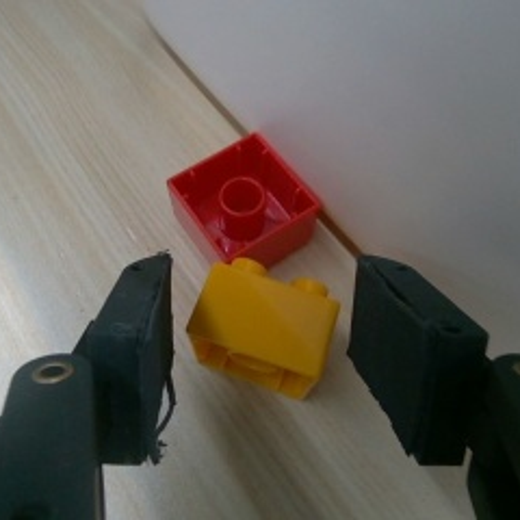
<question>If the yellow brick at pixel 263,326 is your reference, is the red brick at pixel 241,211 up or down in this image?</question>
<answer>up</answer>
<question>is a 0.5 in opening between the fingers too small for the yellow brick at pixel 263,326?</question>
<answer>yes</answer>
